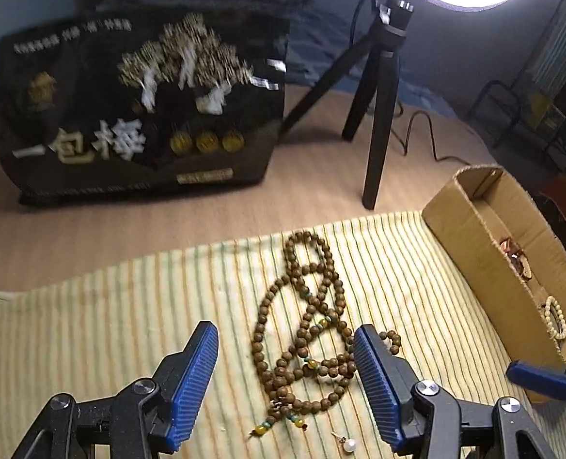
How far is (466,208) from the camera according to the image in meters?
0.24

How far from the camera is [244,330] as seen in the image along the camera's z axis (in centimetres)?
18.5

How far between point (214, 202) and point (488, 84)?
2032 mm

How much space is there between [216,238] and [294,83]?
1.149ft

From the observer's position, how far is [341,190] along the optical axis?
0.30 metres

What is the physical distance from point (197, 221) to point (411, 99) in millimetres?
568

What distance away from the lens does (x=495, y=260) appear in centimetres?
21.6

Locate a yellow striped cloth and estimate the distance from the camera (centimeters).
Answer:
(39, 360), 13.0 centimeters

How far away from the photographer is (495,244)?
0.690ft

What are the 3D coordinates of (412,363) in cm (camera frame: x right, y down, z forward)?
(9.8, 10.0, 19.4)

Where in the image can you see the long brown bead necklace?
(307, 326)

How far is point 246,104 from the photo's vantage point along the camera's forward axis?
21.3 centimetres

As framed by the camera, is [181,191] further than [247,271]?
Yes

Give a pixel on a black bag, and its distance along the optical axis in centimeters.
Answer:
(136, 108), 18.4 centimeters

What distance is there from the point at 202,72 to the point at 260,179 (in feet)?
0.37

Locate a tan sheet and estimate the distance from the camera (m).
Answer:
(136, 238), 0.209 m

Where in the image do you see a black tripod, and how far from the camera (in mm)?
[379, 108], 245 mm

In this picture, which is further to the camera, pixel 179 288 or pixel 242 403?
pixel 179 288

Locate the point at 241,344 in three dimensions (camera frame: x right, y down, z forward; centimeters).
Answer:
(-2.6, 7.2, 17.9)

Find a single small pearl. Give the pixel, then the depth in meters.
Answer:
(349,446), 0.145 meters

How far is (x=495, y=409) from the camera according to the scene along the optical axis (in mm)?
59

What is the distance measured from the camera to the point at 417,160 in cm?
38.4

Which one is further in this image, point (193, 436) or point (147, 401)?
point (193, 436)
